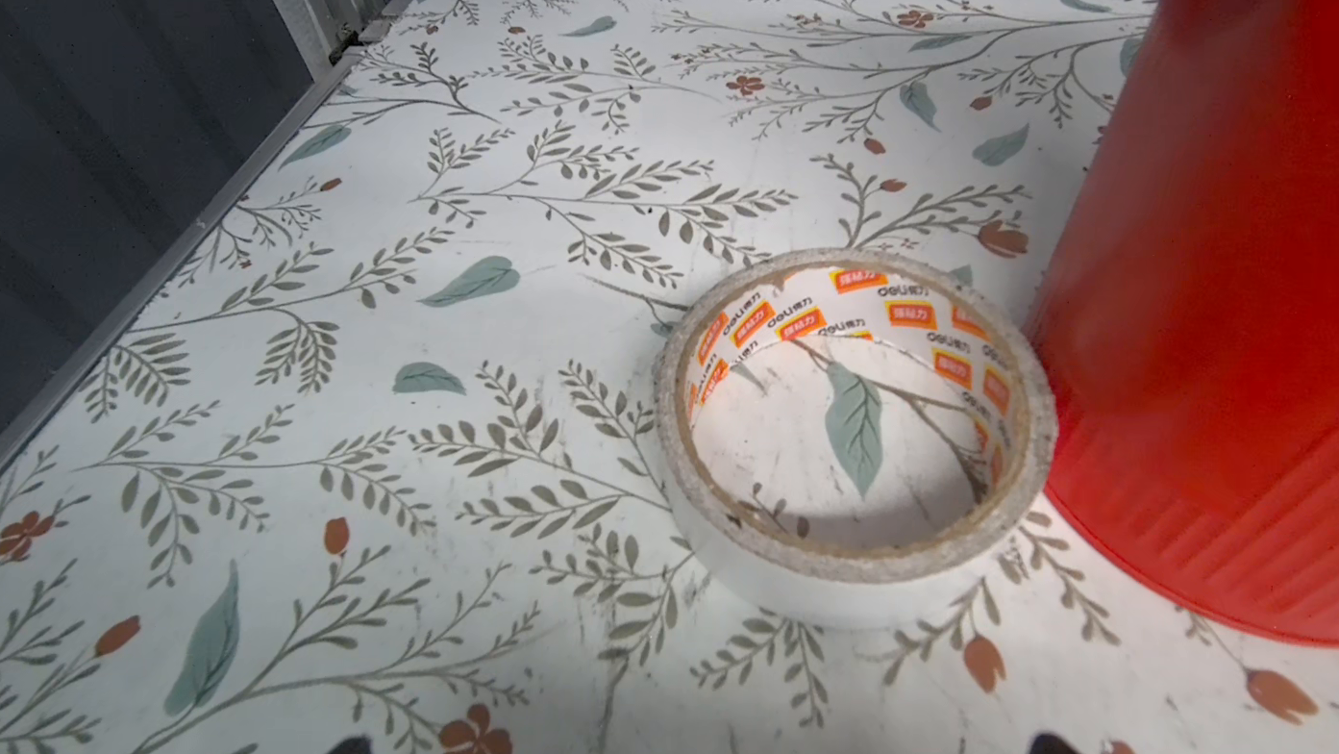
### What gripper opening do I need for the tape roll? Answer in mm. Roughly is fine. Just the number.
86

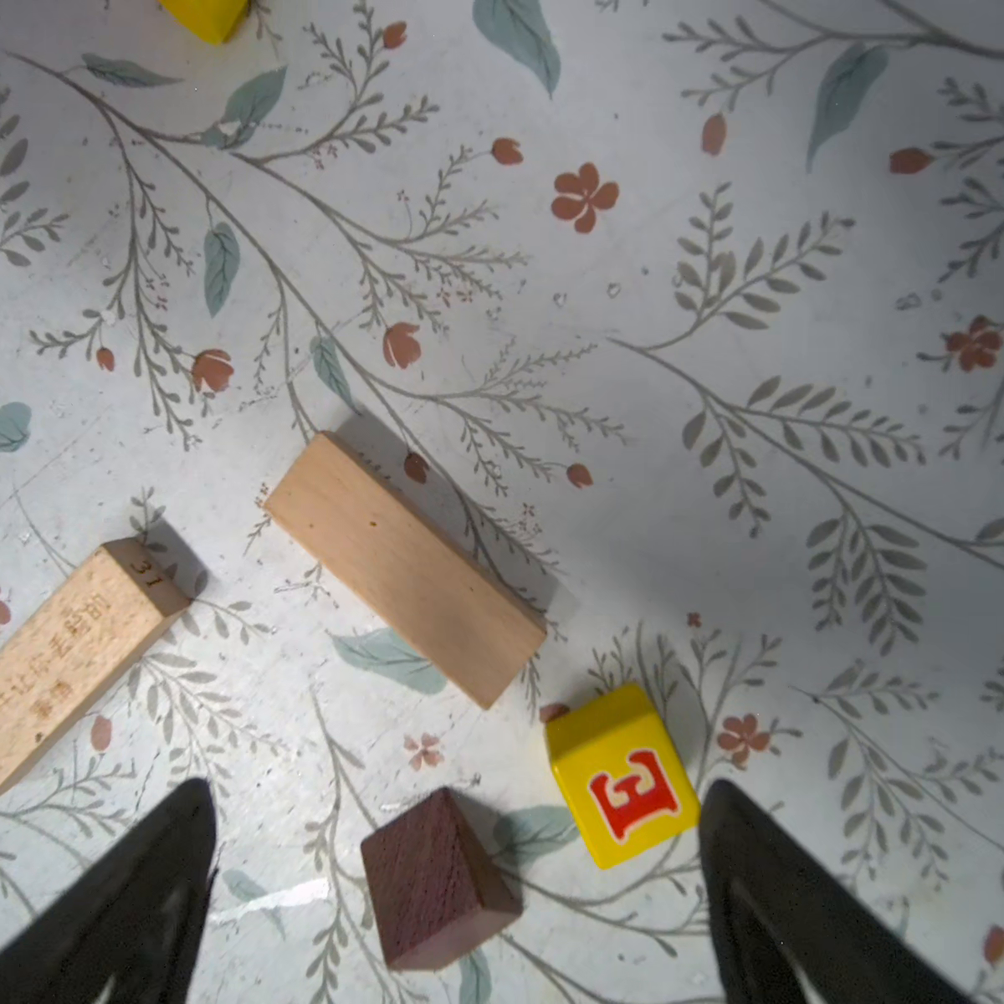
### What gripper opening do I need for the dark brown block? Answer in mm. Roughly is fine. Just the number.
32

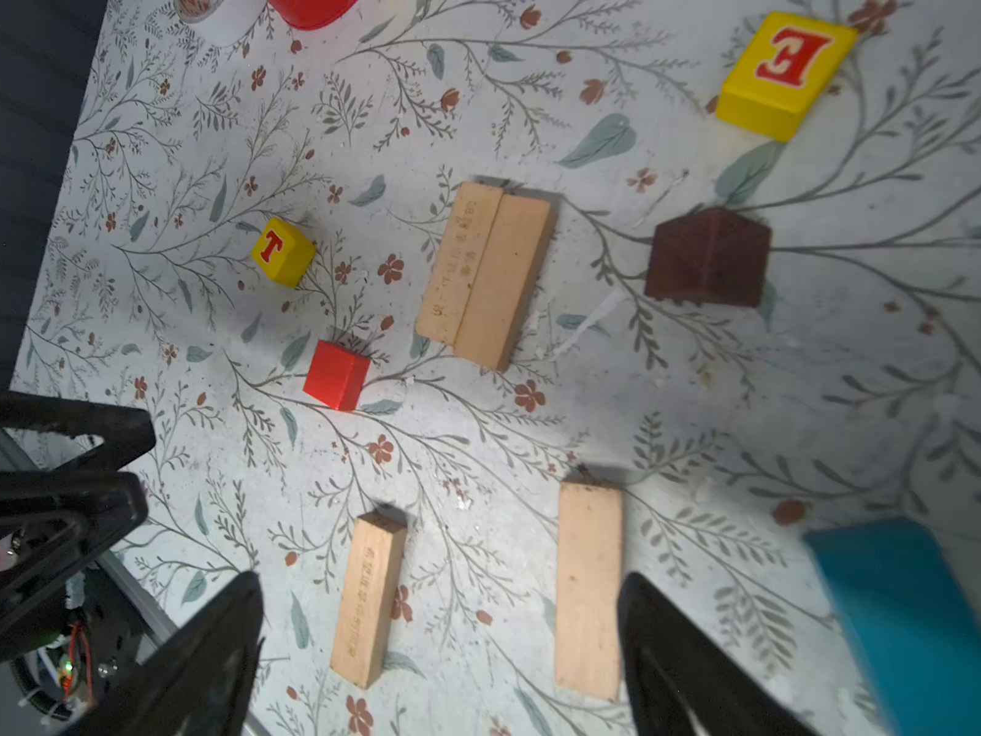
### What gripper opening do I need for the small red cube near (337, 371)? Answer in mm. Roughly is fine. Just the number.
32

